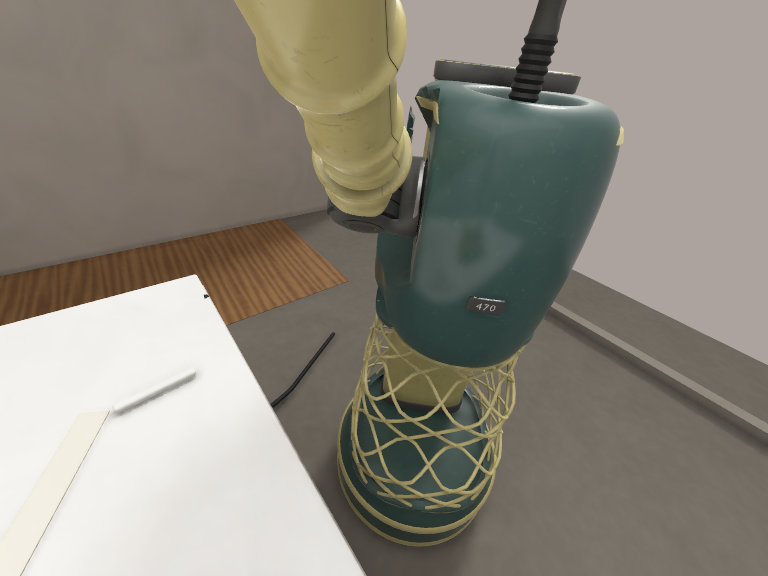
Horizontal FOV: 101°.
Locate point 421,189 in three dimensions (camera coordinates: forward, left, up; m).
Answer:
(0.508, -0.060, 0.157)

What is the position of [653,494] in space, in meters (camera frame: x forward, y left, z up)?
(1.208, -1.025, -0.785)

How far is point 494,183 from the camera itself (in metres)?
0.42

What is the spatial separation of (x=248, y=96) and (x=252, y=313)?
1.50m

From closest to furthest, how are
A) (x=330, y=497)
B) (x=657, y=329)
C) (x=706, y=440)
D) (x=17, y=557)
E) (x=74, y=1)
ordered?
(x=17, y=557), (x=330, y=497), (x=706, y=440), (x=74, y=1), (x=657, y=329)

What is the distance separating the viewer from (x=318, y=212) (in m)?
2.96

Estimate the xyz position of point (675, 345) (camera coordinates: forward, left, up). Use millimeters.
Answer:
(1910, -1752, -346)

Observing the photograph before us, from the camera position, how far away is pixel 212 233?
2.46m

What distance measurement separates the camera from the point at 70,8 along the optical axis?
152.2cm

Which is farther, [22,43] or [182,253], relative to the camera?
[182,253]

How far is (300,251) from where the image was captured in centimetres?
237.0

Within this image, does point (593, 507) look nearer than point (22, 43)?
Yes

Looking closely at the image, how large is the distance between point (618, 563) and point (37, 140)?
313.8 centimetres

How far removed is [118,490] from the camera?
45.1cm

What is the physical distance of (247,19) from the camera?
6.77 inches

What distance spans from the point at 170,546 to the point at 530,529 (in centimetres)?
113.4

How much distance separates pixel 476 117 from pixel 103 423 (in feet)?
2.43

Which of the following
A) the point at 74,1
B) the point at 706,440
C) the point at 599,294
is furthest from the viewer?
the point at 599,294

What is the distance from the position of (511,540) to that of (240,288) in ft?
5.89

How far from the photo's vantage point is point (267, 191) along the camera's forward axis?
8.475ft

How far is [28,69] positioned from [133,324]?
1831mm

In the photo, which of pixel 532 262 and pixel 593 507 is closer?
pixel 532 262

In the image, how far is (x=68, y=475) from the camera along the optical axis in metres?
0.46
